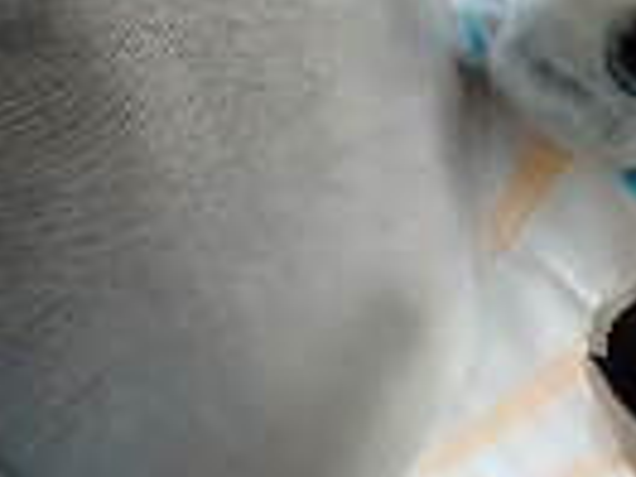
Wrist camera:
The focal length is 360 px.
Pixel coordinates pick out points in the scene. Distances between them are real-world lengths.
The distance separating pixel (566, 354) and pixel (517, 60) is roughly 5.0 in.
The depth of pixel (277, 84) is 2.2 in.
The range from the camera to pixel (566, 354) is 5.1 in.
